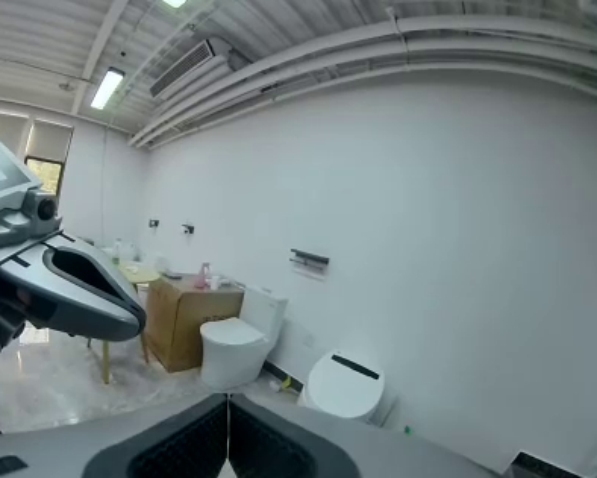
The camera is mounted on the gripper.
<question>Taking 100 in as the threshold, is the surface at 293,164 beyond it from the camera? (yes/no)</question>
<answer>No.</answer>
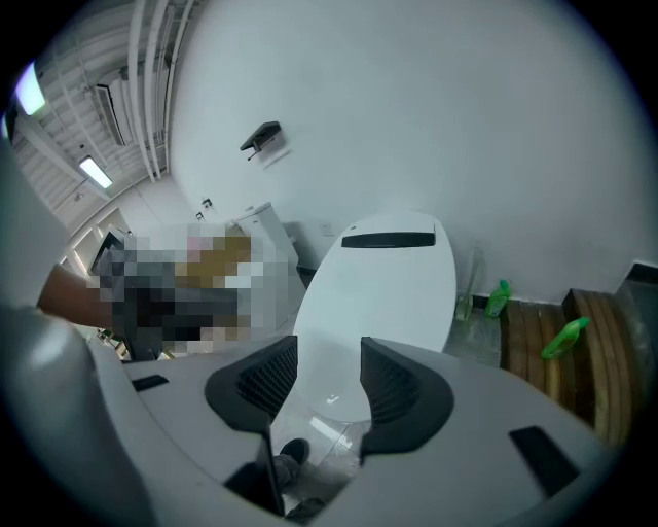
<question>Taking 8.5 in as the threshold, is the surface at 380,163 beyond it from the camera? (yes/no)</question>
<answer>Yes.</answer>
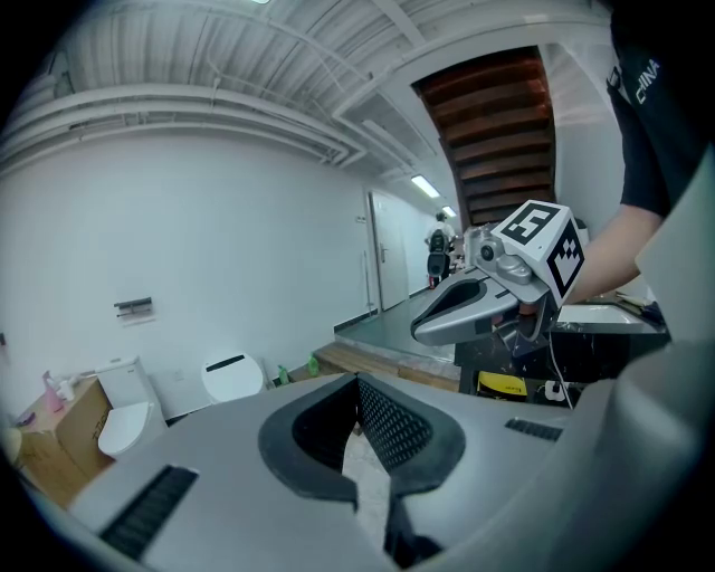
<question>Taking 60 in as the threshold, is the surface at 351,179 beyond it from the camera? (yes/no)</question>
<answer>Yes.</answer>
